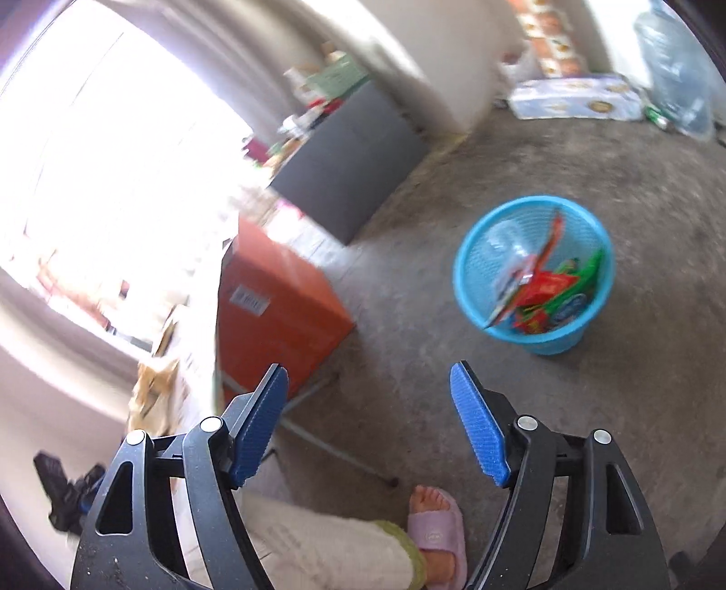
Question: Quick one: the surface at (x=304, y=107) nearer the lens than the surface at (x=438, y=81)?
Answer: No

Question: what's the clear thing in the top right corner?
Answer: It's a large clear plastic bottle or jug.

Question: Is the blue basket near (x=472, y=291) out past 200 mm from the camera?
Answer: Yes

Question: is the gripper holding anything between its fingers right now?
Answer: No, the gripper's fingers are open with nothing between them.

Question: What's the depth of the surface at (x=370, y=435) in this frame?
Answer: 644 mm

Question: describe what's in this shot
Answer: A wide-angle view past an open black gripper with blue finger pads shows a bare grey floor with a blue bin holding colourful wrappers, a person's foot in a pink slipper, orange and dark grey boxes near a cluttered bright surface on the left, and a large clear bottle at top right.

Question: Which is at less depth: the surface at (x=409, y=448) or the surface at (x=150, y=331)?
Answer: The surface at (x=409, y=448)

